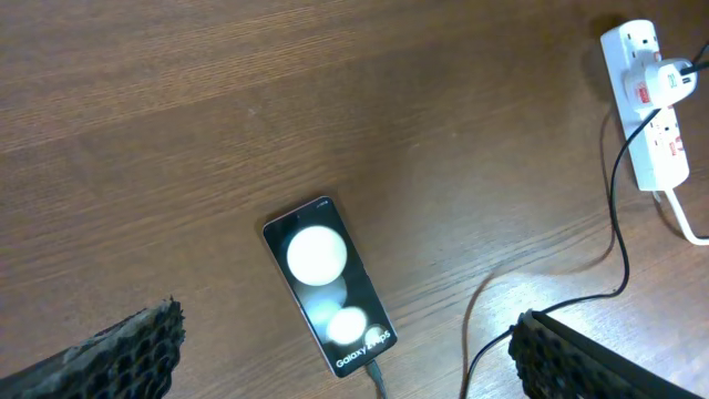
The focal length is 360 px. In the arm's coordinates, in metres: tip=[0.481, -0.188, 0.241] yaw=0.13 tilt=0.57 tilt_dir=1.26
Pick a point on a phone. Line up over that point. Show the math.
Phone: at (306, 236)
Spot straight below the gripper: (282, 250)
Offset right in the picture ≈ 0.022 m
Offset up in the picture ≈ 0.013 m
Picture right, in the arm's axes = (cos(yaw), sin(yaw)) = (cos(0.13), sin(0.13)) = (0.992, 0.130)
Picture up, in the arm's axes = (-sin(yaw), cos(yaw)) = (-0.130, 0.992)
Move = offset right * picture right + offset up * picture up = 0.022 * (0.992, 0.130) + 0.013 * (-0.130, 0.992) = (0.020, 0.016) m
Goal = tip + move = (0.481, -0.188) + (0.020, 0.016) = (0.501, -0.172) m
Length of the move = sqrt(0.020^2 + 0.016^2) = 0.026 m
Lined up before moving (within 0.02 m)? 0.026 >= 0.02, so no
